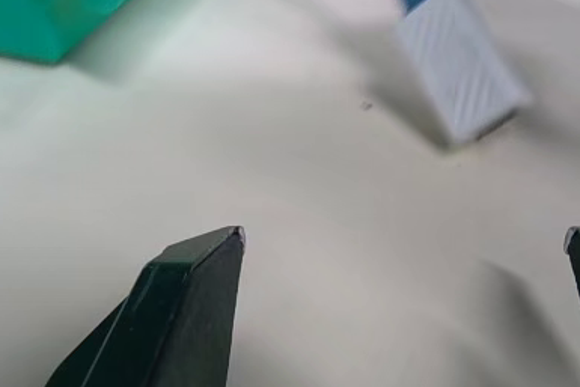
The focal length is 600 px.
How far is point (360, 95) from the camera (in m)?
0.17
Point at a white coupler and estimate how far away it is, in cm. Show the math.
Pixel: (467, 83)
Opposite edges: (418, 6), (495, 127)
Size in pixels = √((495 − 418)² + (127 − 6)²) = 143 px
Real size ≈ 3.6 cm
Depth = focal length × real size ÷ size in pixels = 600 × 3.6 ÷ 143 = 15.1 cm
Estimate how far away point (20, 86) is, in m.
0.15
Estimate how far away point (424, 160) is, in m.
0.15
